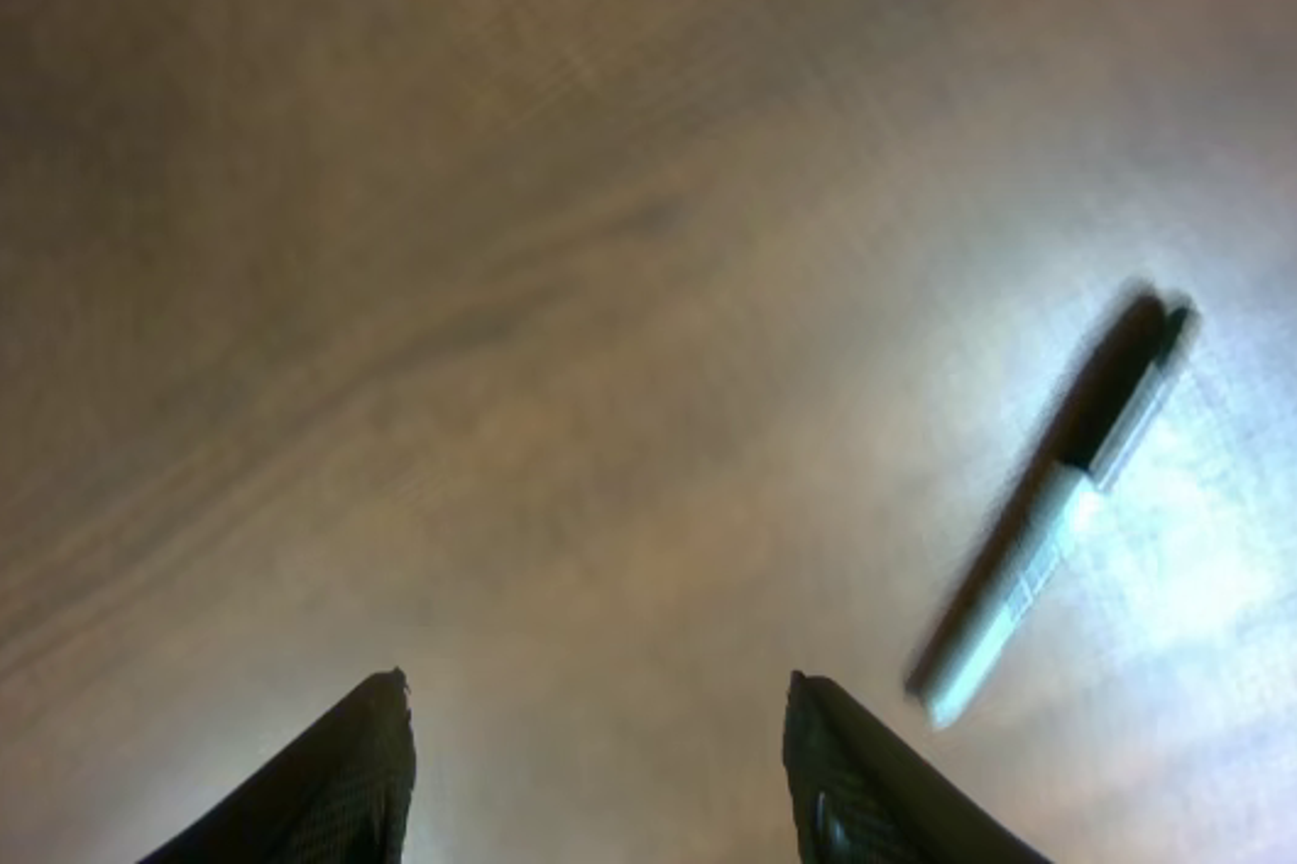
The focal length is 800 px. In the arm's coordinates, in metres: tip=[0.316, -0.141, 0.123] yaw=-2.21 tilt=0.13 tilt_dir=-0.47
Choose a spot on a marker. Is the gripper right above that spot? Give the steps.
Marker: at (1112, 400)
Where the gripper would land: (615, 404)
Offset right in the image ≈ 0.135 m
Offset up in the image ≈ 0.003 m
Image right, in the arm's axes = (cos(yaw), sin(yaw)) = (cos(-2.21), sin(-2.21)) = (-0.597, -0.803)
Image up, in the arm's axes = (-sin(yaw), cos(yaw)) = (0.803, -0.597)
Move = offset right × image right + offset up × image up = 0.135 × (-0.597, -0.803) + 0.003 × (0.803, -0.597) = (-0.078, -0.110) m
New position = tip + move = (0.316, -0.141) + (-0.078, -0.110) = (0.238, -0.251) m
Distance to move = √((-0.078)² + (-0.110)²) = 0.135 m
Lined up (within 0.02 m)? 0.135 ≥ 0.02, so no
